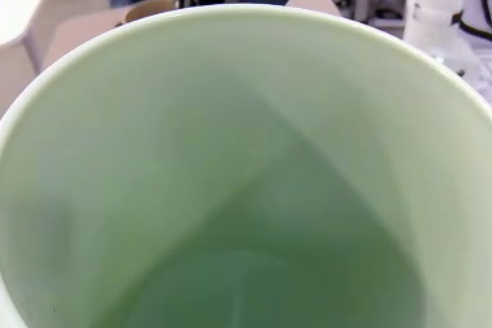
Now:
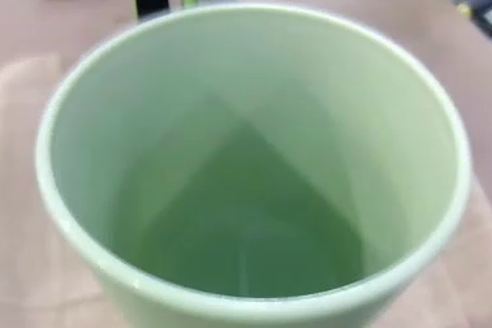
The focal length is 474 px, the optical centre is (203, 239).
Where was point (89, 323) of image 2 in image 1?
out of view
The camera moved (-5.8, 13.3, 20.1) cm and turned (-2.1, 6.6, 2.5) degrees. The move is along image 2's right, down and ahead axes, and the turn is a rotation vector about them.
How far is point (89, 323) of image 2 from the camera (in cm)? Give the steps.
Same point in image 1: out of view, so can't triangulate
Estimated depth: about 24.1 cm
